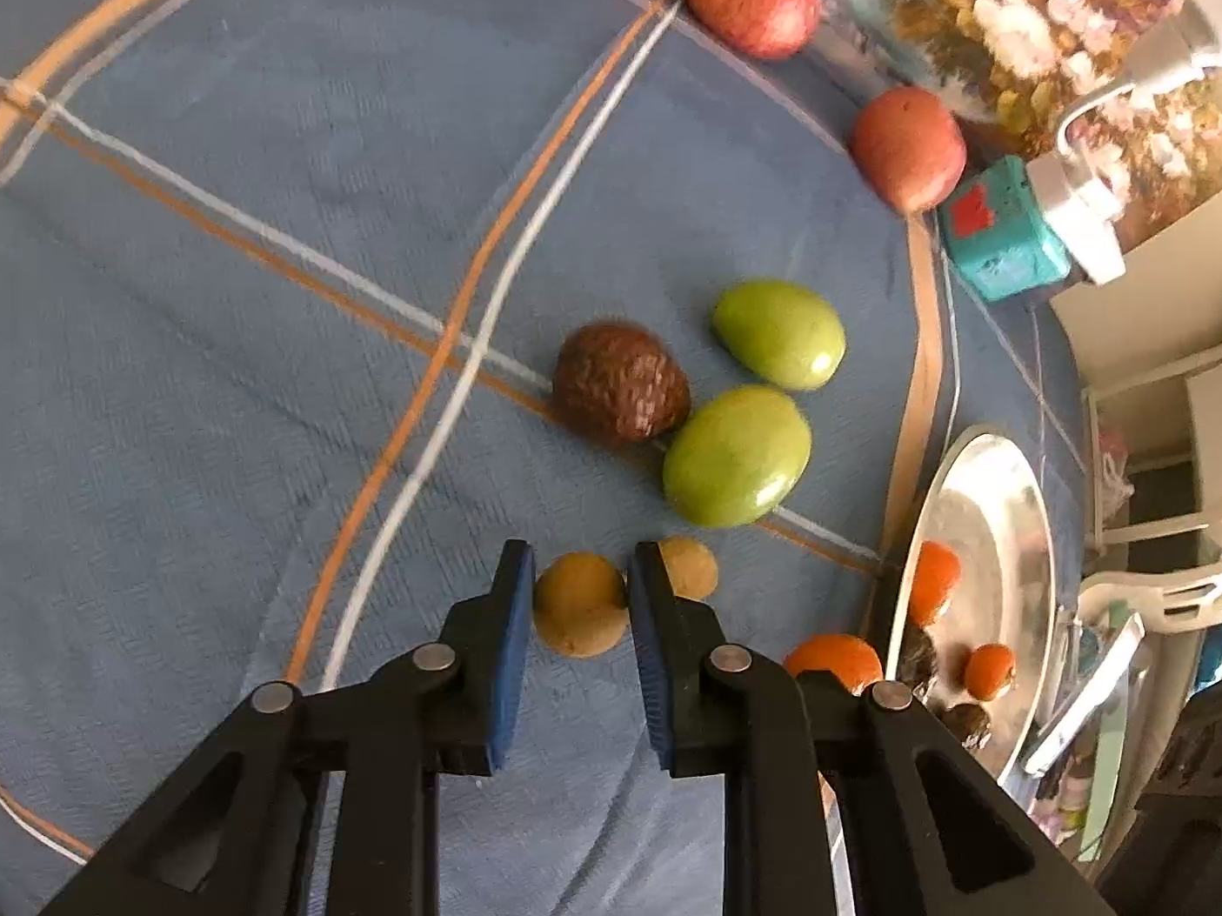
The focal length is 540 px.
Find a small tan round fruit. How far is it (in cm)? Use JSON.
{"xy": [579, 602], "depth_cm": 12.0}
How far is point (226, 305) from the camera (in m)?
0.126
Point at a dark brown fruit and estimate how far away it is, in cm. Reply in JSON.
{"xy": [619, 383], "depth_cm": 14.3}
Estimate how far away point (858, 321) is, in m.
0.221
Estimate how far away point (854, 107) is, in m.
0.294
